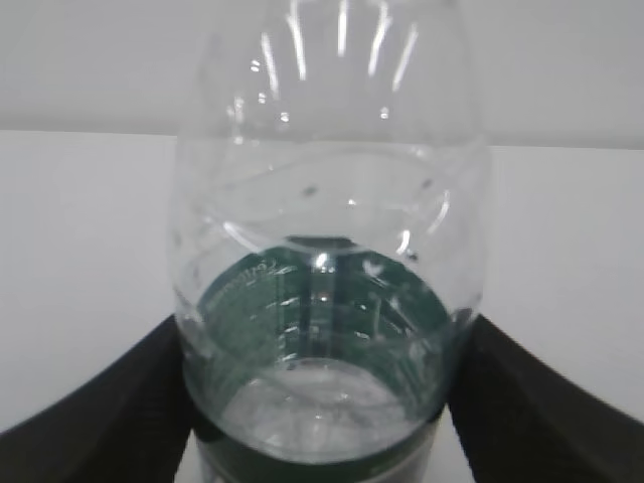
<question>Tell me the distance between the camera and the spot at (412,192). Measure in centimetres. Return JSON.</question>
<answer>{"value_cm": 31.5}</answer>
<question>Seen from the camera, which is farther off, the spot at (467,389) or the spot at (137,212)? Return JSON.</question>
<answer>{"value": "spot at (137,212)"}</answer>
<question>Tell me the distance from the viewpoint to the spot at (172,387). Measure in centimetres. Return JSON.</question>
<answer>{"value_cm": 9.8}</answer>
